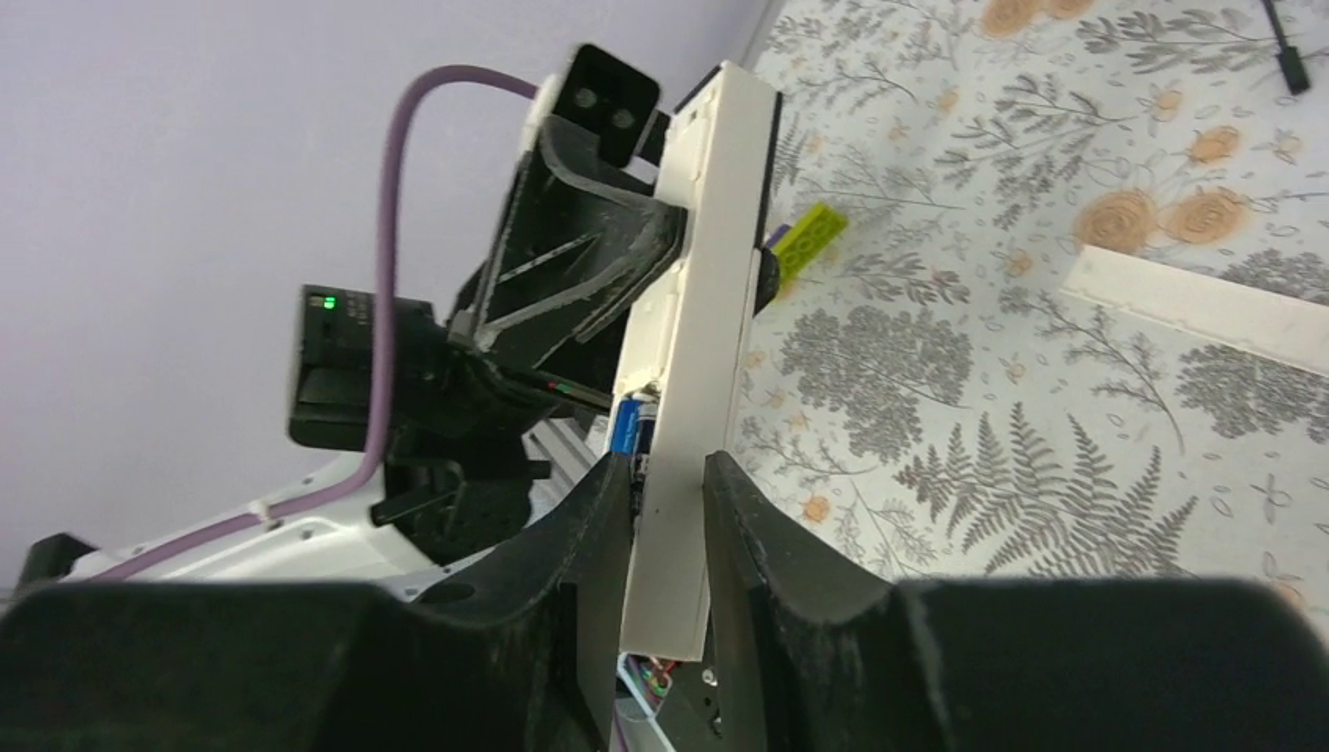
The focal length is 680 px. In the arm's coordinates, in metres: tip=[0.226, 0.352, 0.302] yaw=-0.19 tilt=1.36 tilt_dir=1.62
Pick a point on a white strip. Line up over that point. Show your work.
White strip: pixel (1271, 325)
Spot straight below the gripper: (667, 466)
Gap right in the image ~ 0.086 m
Gap up in the image ~ 0.099 m
Image right, in the arm's axes = (cos(yaw), sin(yaw)) = (cos(-0.19), sin(-0.19)) = (0.982, -0.189)
Image up, in the arm's axes = (-sin(yaw), cos(yaw)) = (0.189, 0.982)
Move = gap right * image right + gap up * image up = 0.086 * (0.982, -0.189) + 0.099 * (0.189, 0.982) = (0.103, 0.081) m
Target = tip + move = (0.226, 0.352) + (0.103, 0.081) = (0.329, 0.433) m
Distance to move = sqrt(0.103**2 + 0.081**2) = 0.131 m
Already lined up (within 0.02 m)? 0.131 >= 0.02, so no
